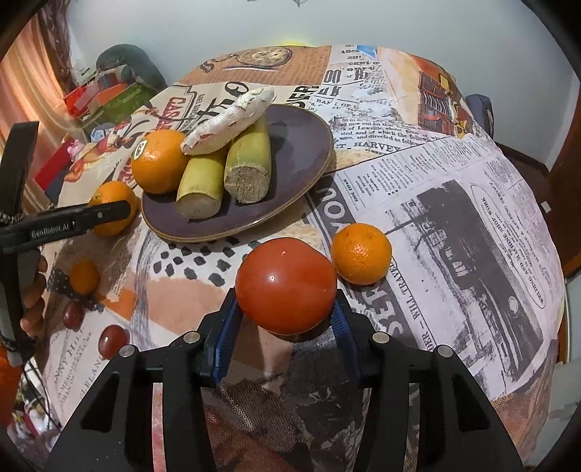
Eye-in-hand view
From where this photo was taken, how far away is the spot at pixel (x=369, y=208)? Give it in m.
0.162
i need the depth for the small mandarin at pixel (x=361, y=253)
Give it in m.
0.116
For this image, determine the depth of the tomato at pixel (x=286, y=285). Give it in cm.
9.3
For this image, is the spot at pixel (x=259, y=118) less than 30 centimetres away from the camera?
yes
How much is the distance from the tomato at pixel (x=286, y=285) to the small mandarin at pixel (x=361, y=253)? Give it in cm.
4.9
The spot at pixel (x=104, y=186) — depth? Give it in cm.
16.9
